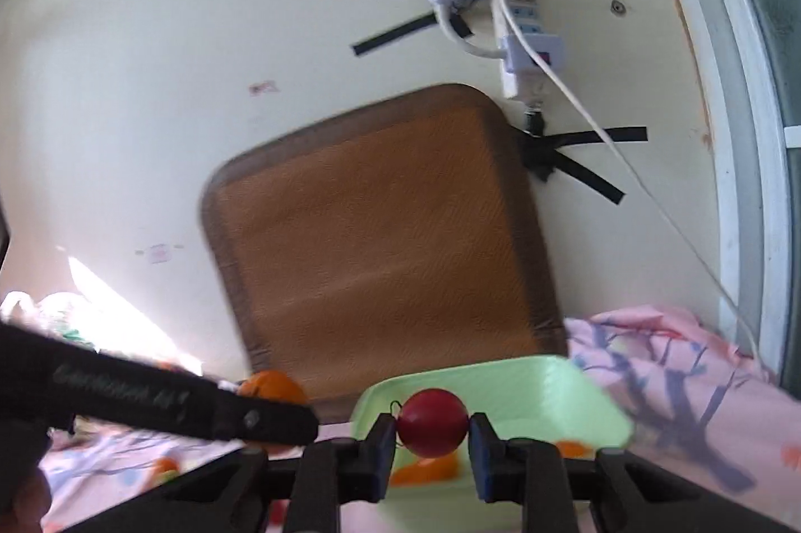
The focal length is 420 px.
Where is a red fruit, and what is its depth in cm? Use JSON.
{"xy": [431, 424], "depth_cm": 13.8}
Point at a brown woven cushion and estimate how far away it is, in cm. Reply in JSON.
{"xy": [375, 242], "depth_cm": 45.7}
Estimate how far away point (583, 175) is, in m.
0.441
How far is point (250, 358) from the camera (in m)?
0.511
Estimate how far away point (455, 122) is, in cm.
41.5
